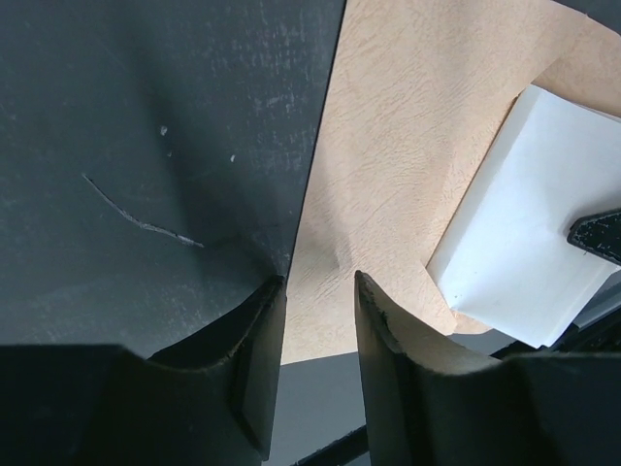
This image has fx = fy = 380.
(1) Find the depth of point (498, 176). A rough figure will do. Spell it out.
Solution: seventeen centimetres
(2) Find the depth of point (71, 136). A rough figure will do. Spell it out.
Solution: nine centimetres
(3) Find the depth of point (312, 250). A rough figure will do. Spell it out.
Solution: fifteen centimetres
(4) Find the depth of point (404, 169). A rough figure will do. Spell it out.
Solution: fifteen centimetres
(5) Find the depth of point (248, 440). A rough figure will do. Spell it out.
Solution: eight centimetres
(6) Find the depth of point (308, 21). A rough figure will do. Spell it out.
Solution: ten centimetres
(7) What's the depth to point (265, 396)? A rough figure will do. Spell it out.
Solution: ten centimetres
